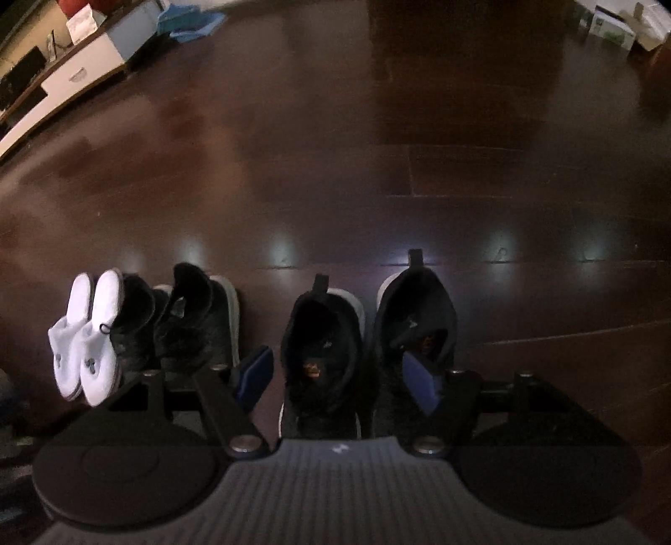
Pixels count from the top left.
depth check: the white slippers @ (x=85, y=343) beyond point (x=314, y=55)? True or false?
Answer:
false
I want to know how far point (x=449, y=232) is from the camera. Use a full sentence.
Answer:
The camera sees point (x=449, y=232) at a depth of 46.4 centimetres.
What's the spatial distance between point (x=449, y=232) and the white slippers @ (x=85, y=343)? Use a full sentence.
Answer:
As the crow flies, point (x=449, y=232) to the white slippers @ (x=85, y=343) is 65.2 centimetres.
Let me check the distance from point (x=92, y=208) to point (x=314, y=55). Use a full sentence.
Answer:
Point (x=92, y=208) and point (x=314, y=55) are 74.8 centimetres apart.
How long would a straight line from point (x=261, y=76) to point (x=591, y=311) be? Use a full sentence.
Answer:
The straight-line distance between point (x=261, y=76) and point (x=591, y=311) is 93.3 centimetres.
